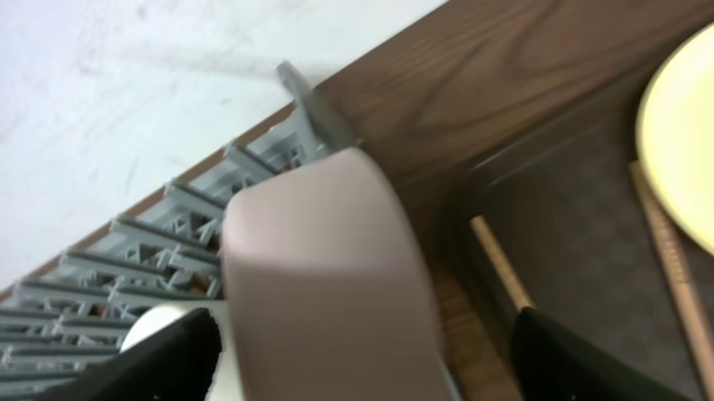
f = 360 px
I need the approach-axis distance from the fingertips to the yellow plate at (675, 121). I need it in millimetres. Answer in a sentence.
It's 140 mm.

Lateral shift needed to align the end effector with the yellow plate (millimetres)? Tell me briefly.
Best guess: 186 mm right.

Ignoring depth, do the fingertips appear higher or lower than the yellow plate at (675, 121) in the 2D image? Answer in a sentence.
In the 2D image, the fingertips appear lower than the yellow plate at (675, 121).

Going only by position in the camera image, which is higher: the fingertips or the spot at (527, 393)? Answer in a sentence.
The fingertips are higher in the camera image.

